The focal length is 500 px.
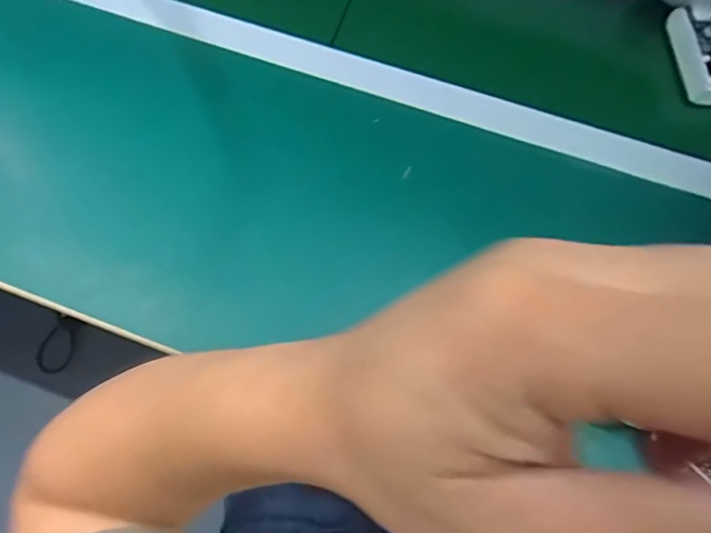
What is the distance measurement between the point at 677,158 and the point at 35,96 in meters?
0.718

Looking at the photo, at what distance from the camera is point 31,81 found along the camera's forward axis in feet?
1.891

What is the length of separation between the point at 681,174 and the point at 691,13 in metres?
0.176

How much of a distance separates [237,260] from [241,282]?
0.110ft

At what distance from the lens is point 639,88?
665 millimetres

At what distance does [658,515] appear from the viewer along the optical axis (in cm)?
9.4

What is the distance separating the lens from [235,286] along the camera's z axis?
686 millimetres

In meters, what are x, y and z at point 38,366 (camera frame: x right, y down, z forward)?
(-0.738, 0.232, 1.027)

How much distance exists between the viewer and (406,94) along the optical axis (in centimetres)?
53.9

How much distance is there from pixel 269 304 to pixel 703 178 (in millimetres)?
488

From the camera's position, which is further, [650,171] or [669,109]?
[669,109]

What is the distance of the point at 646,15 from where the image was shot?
0.631 metres

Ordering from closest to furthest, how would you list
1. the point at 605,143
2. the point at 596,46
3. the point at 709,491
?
the point at 709,491 < the point at 605,143 < the point at 596,46

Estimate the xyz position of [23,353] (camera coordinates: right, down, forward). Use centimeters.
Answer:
(-76.4, 20.0, 101.1)

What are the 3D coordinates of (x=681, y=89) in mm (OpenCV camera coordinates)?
(328, -182, 596)

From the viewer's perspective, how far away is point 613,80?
70.9 centimetres

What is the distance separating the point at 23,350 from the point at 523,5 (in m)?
1.177

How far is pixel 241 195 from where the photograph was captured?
632 millimetres

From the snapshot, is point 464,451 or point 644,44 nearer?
point 464,451

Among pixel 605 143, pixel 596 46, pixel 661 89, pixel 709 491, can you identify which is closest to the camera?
pixel 709 491

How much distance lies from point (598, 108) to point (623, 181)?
1.094 ft

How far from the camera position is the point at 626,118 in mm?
747

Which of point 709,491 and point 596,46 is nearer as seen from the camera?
point 709,491
